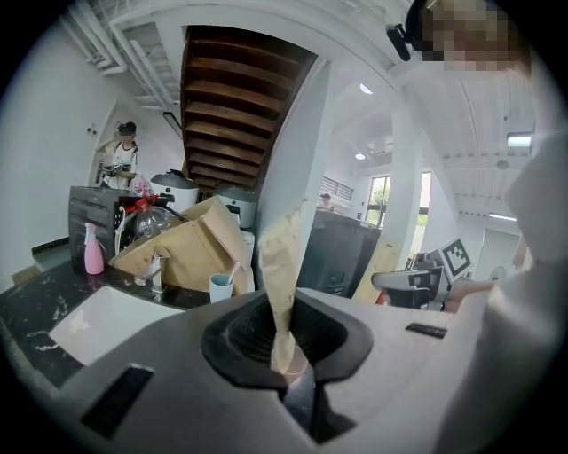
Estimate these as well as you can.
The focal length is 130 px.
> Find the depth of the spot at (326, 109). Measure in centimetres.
It's about 74.7cm away.
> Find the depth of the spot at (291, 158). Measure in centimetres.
It's about 121.3cm away.
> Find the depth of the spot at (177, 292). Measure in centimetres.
It's about 41.0cm away.
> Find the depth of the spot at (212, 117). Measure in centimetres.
It's about 131.0cm away.
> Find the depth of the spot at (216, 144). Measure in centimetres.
It's about 171.9cm away.
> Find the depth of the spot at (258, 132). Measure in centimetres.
It's about 161.3cm away.
